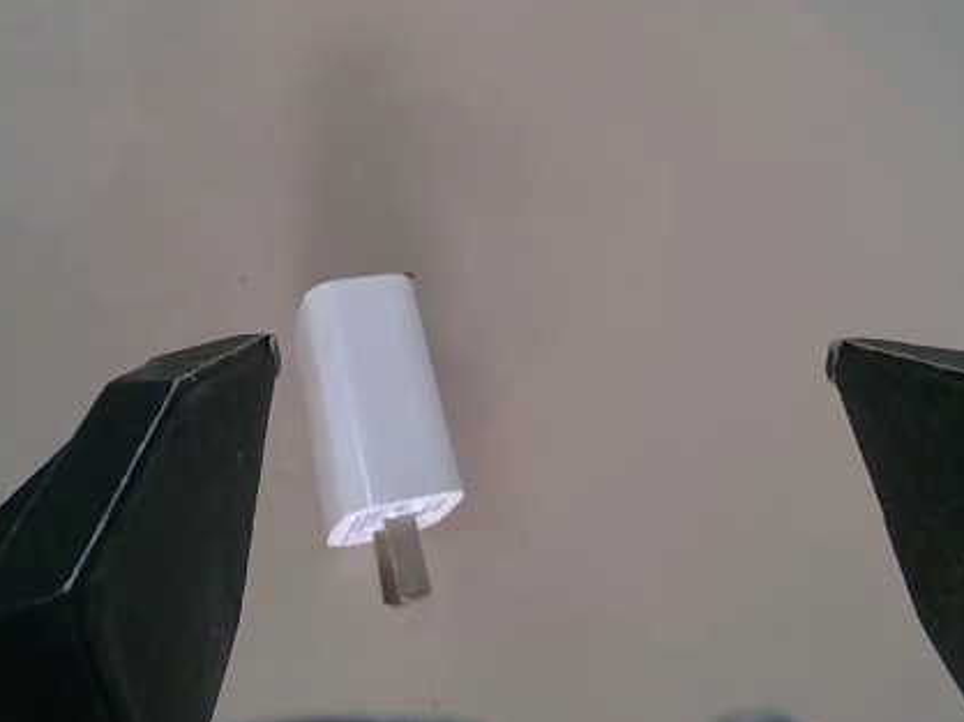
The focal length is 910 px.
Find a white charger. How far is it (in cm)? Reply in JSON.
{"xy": [374, 411], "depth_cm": 19.0}
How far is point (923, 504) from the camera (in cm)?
8.4
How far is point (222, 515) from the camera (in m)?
0.083
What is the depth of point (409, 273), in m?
0.233
